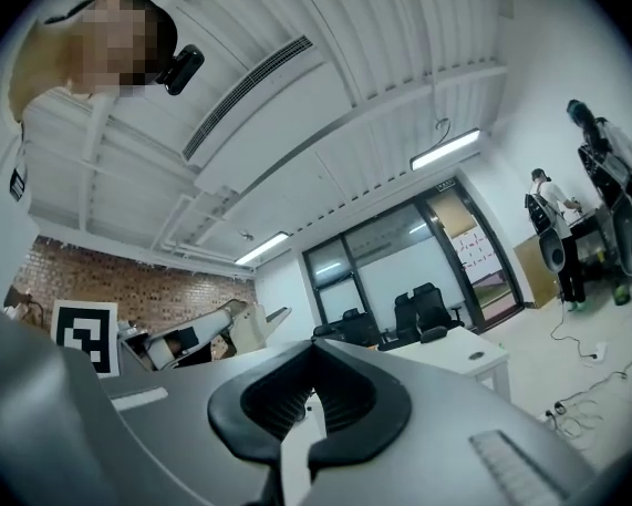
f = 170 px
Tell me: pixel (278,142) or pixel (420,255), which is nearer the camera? pixel (278,142)
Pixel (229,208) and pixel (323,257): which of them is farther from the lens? pixel (323,257)
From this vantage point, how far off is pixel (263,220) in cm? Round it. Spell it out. two hundred eighty-one centimetres
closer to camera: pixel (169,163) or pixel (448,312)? pixel (169,163)
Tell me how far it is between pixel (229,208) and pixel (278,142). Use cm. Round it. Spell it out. one hundred fourteen centimetres
